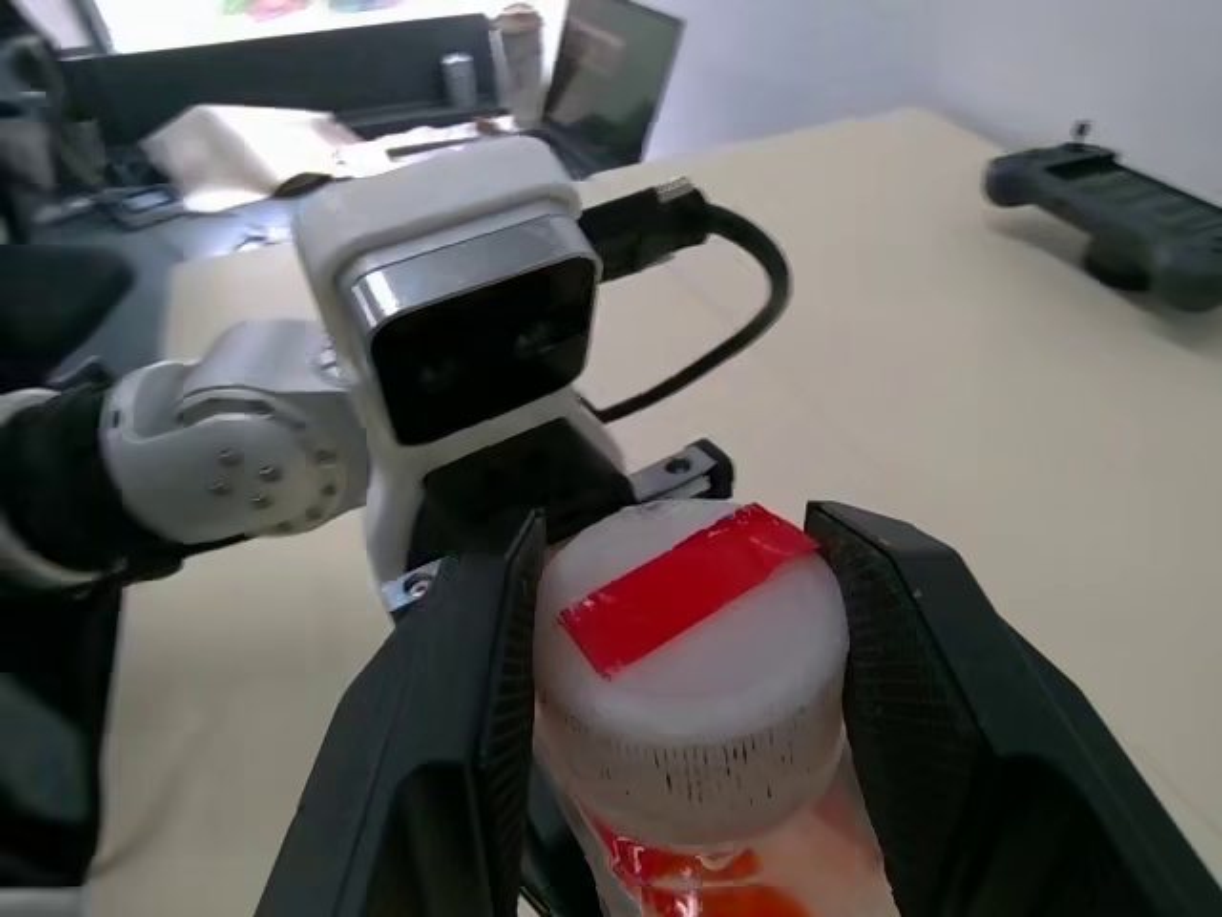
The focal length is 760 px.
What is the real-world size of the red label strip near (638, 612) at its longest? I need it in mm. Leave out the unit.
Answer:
31
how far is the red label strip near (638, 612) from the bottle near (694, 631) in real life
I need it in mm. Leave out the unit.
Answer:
7
